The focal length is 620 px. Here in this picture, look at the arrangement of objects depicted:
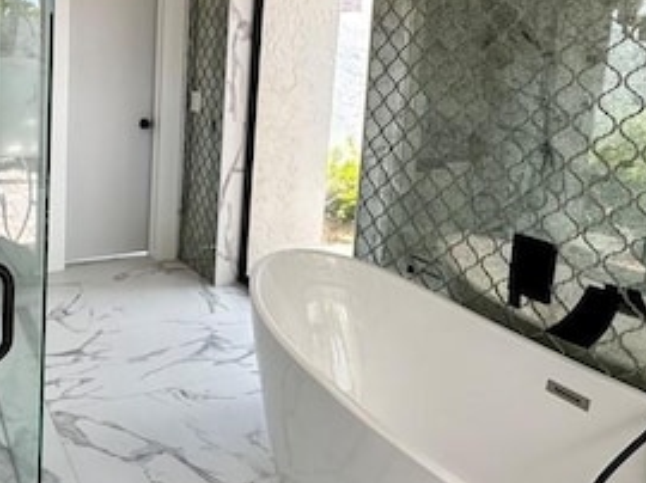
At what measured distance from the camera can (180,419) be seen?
8.42 feet

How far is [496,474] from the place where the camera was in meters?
2.22

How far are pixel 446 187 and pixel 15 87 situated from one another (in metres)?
1.65

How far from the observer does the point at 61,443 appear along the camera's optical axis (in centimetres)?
229

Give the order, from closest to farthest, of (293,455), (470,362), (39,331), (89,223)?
1. (39,331)
2. (293,455)
3. (470,362)
4. (89,223)

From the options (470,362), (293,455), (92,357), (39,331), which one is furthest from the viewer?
(92,357)

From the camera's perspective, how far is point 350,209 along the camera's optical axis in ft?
15.7

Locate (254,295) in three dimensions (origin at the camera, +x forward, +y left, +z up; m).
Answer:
(2.17, 0.25, -0.17)

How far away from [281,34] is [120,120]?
1.19 m

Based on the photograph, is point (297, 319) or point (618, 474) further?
point (297, 319)

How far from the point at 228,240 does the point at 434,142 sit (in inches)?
67.3

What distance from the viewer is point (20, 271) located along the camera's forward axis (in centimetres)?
152

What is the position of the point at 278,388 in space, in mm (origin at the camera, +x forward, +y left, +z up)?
(1928, 155, -409)

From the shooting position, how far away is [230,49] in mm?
3461

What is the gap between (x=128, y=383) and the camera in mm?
2738

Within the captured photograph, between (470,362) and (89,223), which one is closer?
(470,362)

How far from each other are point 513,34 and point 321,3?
1753 mm

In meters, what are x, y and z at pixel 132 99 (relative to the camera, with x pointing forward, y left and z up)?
(3.81, 1.26, 0.93)

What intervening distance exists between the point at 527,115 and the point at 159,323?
2.07 metres

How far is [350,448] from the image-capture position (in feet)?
5.49

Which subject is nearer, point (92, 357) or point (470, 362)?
point (470, 362)

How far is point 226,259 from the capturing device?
12.7ft

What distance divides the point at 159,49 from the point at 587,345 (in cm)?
281
